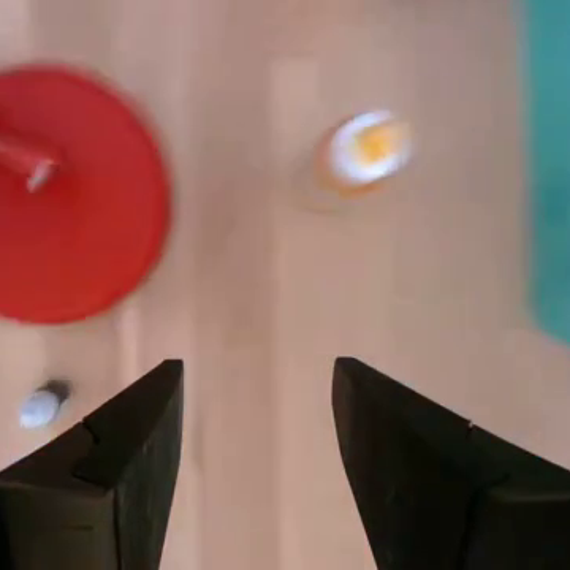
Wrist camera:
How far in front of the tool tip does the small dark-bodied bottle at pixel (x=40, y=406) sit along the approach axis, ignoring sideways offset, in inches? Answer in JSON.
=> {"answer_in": 6.3}
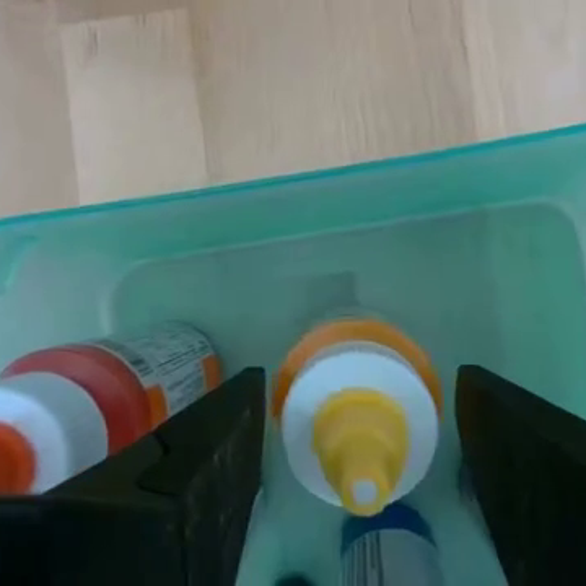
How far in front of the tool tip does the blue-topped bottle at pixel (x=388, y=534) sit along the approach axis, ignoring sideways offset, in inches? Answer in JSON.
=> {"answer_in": 1.1}
